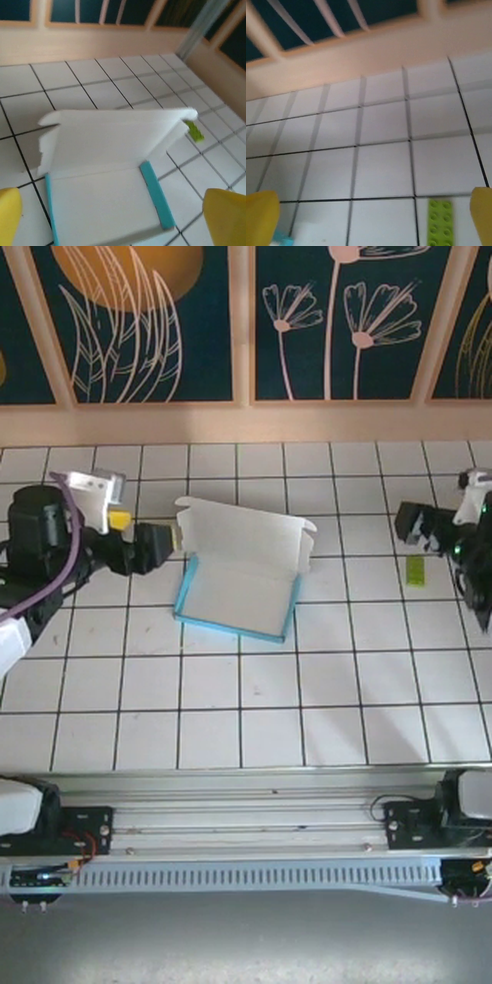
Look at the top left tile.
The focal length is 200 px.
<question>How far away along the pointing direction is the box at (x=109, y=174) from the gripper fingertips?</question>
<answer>24.6 centimetres.</answer>
